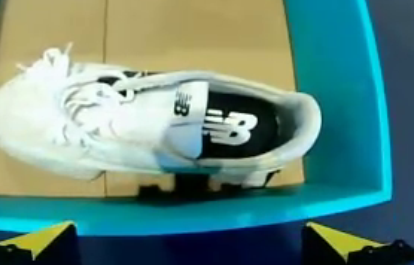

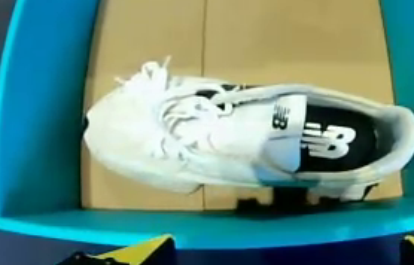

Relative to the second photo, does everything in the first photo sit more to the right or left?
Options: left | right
left
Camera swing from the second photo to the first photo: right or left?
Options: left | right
right
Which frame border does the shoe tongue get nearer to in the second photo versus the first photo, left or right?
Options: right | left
right
